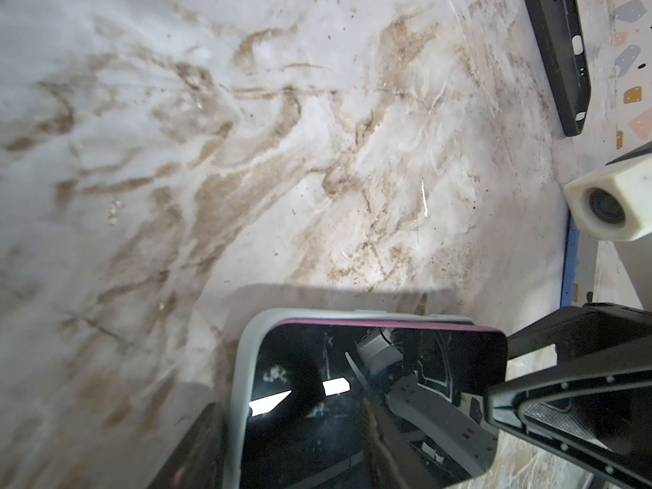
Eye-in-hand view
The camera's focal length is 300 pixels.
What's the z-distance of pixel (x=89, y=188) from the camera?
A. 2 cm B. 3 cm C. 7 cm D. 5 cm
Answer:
C
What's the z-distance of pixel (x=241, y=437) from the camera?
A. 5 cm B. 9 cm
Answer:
B
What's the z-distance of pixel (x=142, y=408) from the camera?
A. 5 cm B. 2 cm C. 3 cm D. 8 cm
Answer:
D
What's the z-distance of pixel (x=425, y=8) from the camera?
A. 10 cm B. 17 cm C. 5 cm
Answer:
B
